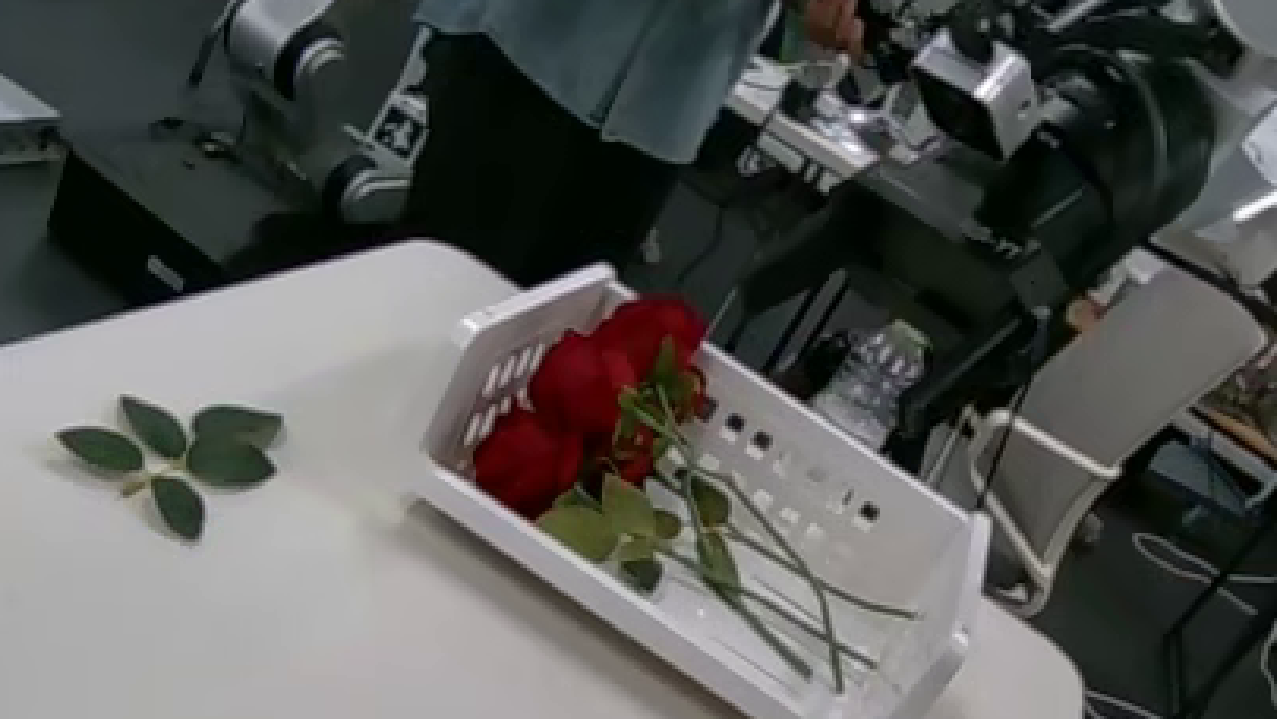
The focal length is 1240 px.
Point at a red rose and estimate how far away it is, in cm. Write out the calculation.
Position in the image: (524, 465)
Opposite edges: (484, 442), (569, 484)
Size in pixels = sqrt((569 - 484)^2 + (484 - 442)^2) = 95 px
True size ≈ 6.1 cm
Depth = focal length * true size / size in pixels = 1240 * 6.1 / 95 = 79.6 cm
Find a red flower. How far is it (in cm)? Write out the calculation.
Position in the image: (641, 332)
Opposite edges: (627, 304), (687, 364)
Size in pixels = sqrt((687 - 627)^2 + (364 - 304)^2) = 85 px
True size ≈ 6.0 cm
Depth = focal length * true size / size in pixels = 1240 * 6.0 / 85 = 87.5 cm
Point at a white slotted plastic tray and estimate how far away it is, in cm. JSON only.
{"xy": [852, 515], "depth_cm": 96.4}
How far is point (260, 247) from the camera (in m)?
2.256
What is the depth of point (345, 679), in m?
0.627
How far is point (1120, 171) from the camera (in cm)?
53.1
